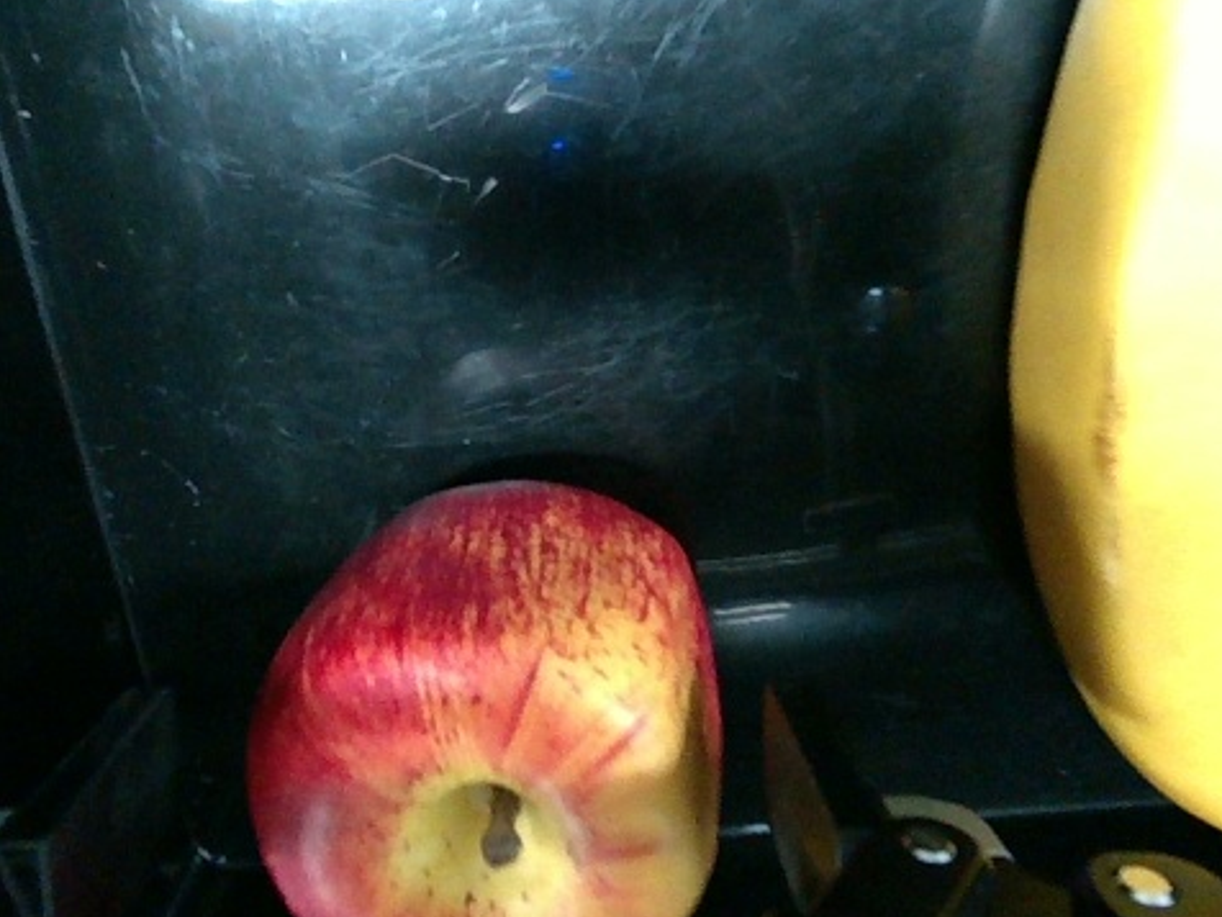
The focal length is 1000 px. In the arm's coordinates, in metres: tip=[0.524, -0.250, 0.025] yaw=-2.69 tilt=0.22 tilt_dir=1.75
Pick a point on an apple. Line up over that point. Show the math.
Apple: at (483, 715)
Going straight down, the gripper lands at: (476, 708)
Offset right in the picture: about 0.006 m
Offset up in the picture: about 0.024 m
Picture right, in the arm's axes = (cos(yaw), sin(yaw)) = (cos(-2.69), sin(-2.69)) = (-0.900, -0.436)
Picture up, in the arm's axes = (-sin(yaw), cos(yaw)) = (0.436, -0.900)
Move = offset right * picture right + offset up * picture up = 0.006 * (-0.900, -0.436) + 0.024 * (0.436, -0.900) = (0.005, -0.024) m
Target = tip + move = (0.524, -0.250) + (0.005, -0.024) = (0.529, -0.274) m
Distance to move = sqrt(0.005^2 + (-0.024)^2) = 0.025 m
Lined up already (within 0.02 m)? 0.025 >= 0.02, so no
